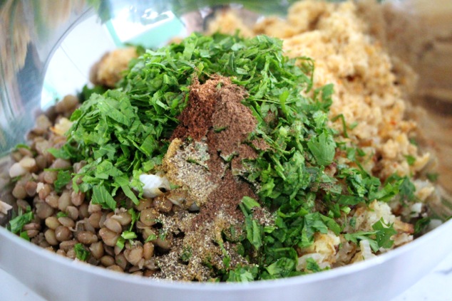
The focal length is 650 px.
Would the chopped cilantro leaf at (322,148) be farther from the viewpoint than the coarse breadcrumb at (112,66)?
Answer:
nope
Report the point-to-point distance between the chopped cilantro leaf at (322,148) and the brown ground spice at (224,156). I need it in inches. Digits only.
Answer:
1.3
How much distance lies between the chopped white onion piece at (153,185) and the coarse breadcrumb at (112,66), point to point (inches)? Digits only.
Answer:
3.1
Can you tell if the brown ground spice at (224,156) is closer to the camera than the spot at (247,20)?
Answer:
yep
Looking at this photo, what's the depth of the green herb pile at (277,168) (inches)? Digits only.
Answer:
7.9
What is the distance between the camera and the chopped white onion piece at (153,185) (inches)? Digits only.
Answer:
8.0
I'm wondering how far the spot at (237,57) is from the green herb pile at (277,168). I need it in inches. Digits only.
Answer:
1.9
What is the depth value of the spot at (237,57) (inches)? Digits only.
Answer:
9.0
